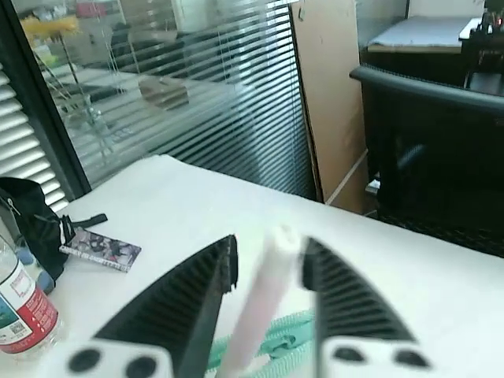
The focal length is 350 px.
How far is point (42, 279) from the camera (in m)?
0.457
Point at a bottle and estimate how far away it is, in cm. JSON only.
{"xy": [20, 308], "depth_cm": 35.2}
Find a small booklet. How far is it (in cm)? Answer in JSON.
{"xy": [101, 248], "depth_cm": 51.7}
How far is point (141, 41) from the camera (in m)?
0.706
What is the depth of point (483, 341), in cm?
35.8
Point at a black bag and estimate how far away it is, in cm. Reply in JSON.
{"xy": [31, 220], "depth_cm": 44.5}
